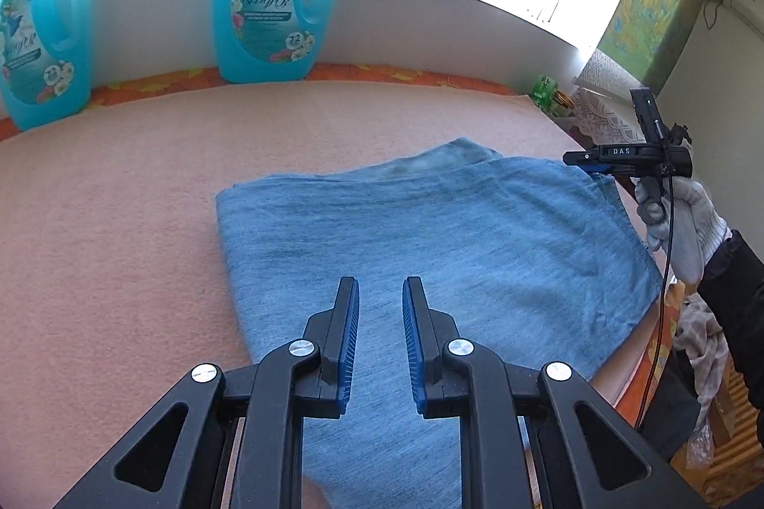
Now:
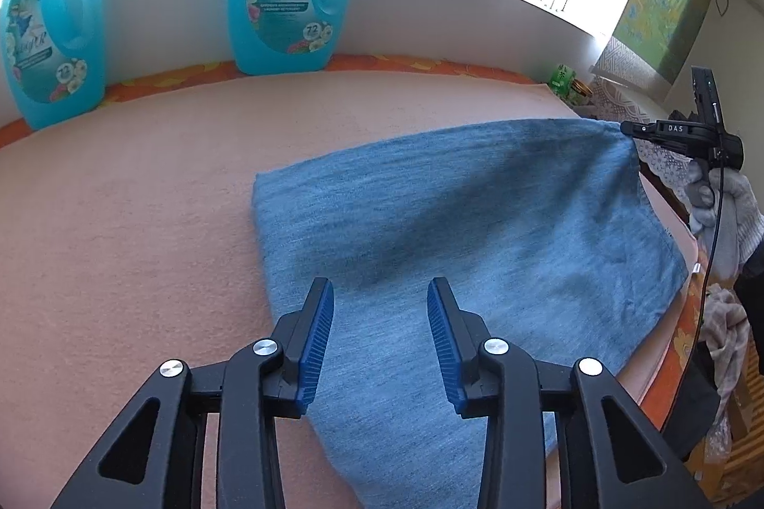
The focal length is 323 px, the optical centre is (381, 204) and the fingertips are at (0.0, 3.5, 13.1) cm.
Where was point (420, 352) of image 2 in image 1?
[380, 365]
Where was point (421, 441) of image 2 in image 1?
[382, 448]
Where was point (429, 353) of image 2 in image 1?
[391, 365]
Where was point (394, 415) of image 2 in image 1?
[355, 423]
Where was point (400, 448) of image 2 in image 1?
[361, 453]
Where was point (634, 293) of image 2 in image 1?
[606, 304]
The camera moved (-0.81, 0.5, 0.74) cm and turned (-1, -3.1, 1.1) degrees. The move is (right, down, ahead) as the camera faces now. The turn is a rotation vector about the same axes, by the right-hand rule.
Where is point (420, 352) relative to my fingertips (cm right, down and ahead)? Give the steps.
In image 1: (380, 365)
Lens distortion: too large to triangulate
Depth ≈ 16.6 cm
Right of the camera ≈ 2.2 cm
Down from the camera ≈ 8.3 cm
From the fingertips = (right, down, depth) − fingertips = (2.2, 8.3, 16.6) − (0.0, 3.5, 13.1) = (2.2, 4.8, 3.5) cm
Is that point where the fingertips would close? no
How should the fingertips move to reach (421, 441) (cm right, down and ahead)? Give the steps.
In image 1: (382, 448)
Lens distortion: too large to triangulate
Depth ≈ 12.7 cm
Right of the camera ≈ 2.0 cm
Down from the camera ≈ 11.8 cm
From the fingertips = (right, down, depth) − fingertips = (2.0, 11.8, 12.7) − (0.0, 3.5, 13.1) = (2.0, 8.3, -0.4) cm
Is that point where the fingertips would close? no
